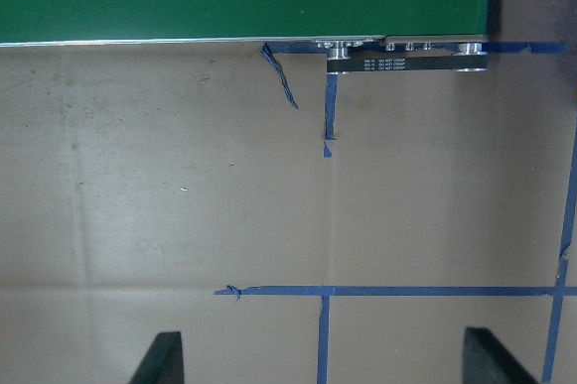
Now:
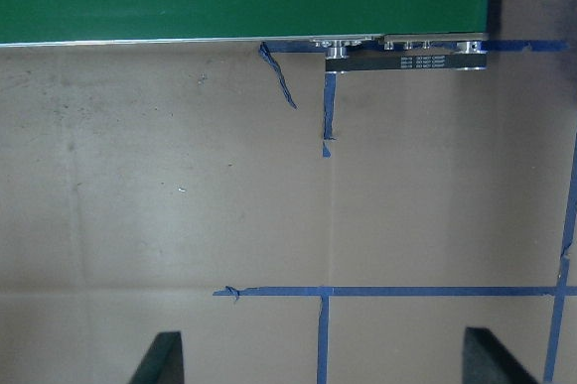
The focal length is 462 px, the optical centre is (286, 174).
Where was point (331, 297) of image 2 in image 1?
[331, 296]
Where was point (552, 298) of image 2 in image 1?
[551, 298]
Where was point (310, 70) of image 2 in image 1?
[311, 71]
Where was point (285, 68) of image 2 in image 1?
[287, 69]
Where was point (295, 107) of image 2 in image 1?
[297, 108]
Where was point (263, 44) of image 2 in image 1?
[265, 45]
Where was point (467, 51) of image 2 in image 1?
[467, 52]
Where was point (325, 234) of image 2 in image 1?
[326, 234]
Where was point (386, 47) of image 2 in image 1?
[388, 48]
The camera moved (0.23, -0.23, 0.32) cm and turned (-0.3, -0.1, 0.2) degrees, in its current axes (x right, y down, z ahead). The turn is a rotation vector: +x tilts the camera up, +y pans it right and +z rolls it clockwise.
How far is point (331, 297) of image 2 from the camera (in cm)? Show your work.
Match in image 1: (331, 296)
Lens distortion: small
With the camera's turn undone = (331, 296) rotated by (0.3, 0.1, -0.2) degrees = (332, 293)
Parallax in y = 293 - 297 = -4 px, too small to triangulate
Depth ≈ 47.4 cm
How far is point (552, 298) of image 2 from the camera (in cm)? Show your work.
Match in image 1: (551, 298)
Lens distortion: small
With the camera's turn undone = (551, 298) rotated by (0.3, 0.1, -0.2) degrees = (552, 295)
Parallax in y = 295 - 298 = -3 px, too small to triangulate
Depth ≈ 47.2 cm
